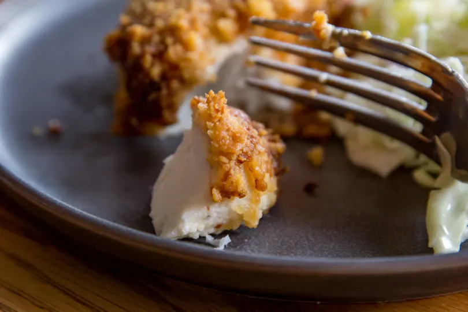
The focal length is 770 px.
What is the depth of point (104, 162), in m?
0.186
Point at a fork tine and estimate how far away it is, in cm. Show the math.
Pixel: (366, 45)
Edge pixels: (252, 17), (451, 69)
Size in pixels = √((451 - 252)² + (69 - 17)²) = 206 px
True size ≈ 4.5 cm
Distance = focal length · true size / size in pixels = 770 · 4.5 / 206 = 16.8 cm
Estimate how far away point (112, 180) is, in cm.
17.9
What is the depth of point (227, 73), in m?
0.208
